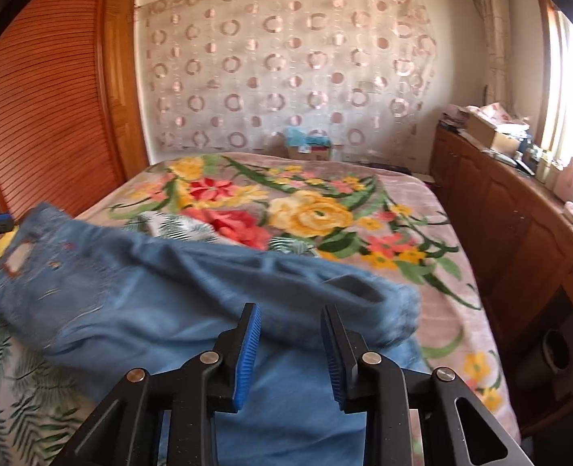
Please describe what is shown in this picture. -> A blue garment that looks like a pair of pants lies spread across a bed with patterned covers, with a dark two-fingered gripper in the foreground and a wooden cabinet to the right.
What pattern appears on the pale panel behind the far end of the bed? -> Rows of circles
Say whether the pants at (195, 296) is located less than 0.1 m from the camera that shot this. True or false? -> False
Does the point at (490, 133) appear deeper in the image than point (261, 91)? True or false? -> False
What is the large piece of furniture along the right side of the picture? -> A brown wooden cabinet
